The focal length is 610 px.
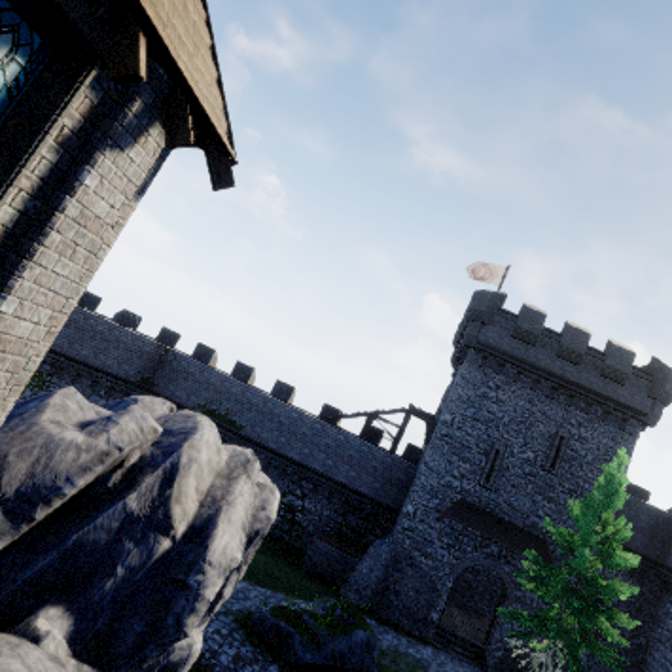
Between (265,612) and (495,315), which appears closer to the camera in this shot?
(265,612)

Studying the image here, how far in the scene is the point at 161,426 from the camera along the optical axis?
35.6ft

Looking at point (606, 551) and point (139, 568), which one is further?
point (606, 551)

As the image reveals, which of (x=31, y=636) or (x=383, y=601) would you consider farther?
(x=383, y=601)

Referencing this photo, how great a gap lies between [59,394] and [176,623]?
359 centimetres

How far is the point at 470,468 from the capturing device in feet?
106

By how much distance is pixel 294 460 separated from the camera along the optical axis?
120 ft

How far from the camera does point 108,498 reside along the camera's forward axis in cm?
916

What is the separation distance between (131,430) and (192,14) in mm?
5726

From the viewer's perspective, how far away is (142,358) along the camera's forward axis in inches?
1492

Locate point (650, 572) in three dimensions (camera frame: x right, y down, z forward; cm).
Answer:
(1713, 1252, 3318)

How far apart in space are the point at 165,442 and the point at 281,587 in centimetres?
1972

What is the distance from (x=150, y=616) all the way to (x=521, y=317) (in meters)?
27.0

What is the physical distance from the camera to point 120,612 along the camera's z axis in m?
8.75

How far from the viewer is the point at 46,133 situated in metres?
5.85

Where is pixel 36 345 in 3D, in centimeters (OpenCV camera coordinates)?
(-324, 3, 721)

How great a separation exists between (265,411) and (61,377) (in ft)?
37.1

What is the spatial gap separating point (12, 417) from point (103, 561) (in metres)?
2.31

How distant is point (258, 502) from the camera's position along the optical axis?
1158 cm

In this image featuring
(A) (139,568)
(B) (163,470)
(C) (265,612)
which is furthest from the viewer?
(C) (265,612)

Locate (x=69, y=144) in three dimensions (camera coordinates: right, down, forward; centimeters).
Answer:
(-270, -201, 635)

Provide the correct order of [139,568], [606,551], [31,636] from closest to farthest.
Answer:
[31,636] → [139,568] → [606,551]

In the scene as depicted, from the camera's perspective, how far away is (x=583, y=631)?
23317 millimetres
